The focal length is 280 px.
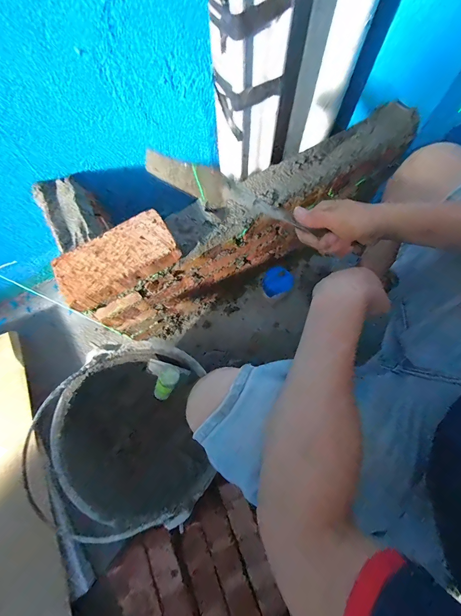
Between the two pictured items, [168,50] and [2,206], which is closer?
[168,50]

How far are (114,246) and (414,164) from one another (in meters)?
0.533

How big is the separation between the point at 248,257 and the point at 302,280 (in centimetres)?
22.9

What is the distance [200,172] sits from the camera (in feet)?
1.199

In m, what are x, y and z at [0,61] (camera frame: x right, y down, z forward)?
(-0.335, -0.359, 0.414)

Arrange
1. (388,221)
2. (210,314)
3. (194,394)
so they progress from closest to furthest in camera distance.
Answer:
1. (194,394)
2. (388,221)
3. (210,314)

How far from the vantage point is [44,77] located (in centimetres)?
45.5

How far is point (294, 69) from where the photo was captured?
618 mm

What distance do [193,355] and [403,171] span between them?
25.50 inches

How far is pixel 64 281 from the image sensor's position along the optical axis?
1.632ft

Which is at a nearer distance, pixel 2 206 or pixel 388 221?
pixel 388 221

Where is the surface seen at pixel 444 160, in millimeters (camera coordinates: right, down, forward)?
(336, -231, 447)

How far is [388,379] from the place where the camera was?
1.427ft

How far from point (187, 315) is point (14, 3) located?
0.645 metres

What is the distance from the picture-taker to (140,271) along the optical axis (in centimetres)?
50.6

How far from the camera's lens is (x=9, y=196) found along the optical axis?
59.8 cm

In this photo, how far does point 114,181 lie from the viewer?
2.019 ft

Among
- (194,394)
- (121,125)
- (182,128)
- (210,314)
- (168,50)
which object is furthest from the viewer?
(210,314)

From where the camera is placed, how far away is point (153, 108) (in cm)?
59.0

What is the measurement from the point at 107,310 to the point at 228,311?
36.3cm

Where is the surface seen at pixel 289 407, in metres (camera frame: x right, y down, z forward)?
(0.058, 0.096, 0.276)

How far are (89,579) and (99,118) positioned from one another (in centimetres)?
95.9

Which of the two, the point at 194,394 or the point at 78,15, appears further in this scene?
the point at 78,15
